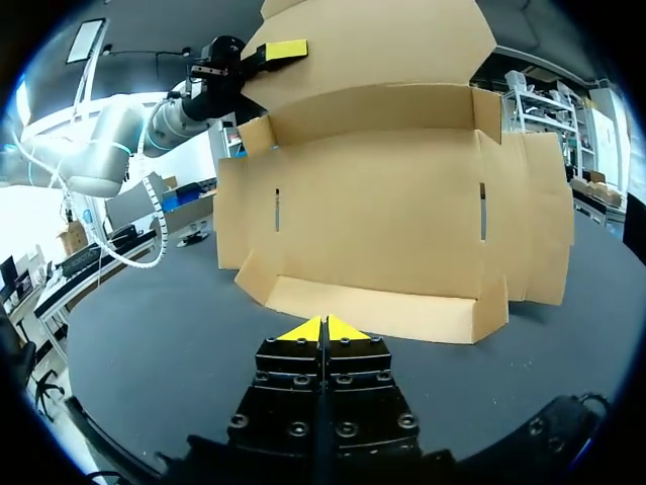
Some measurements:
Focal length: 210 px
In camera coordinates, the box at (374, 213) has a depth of 172 millimeters.
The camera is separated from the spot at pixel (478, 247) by 133 millimeters.
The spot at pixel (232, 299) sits 216 millimeters from the camera.
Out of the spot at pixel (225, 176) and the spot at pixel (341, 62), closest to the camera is the spot at pixel (341, 62).
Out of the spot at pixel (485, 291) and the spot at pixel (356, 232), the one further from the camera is the spot at pixel (356, 232).
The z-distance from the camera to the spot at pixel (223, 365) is 129 millimeters.
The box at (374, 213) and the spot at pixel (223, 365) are 171 millimeters apart.
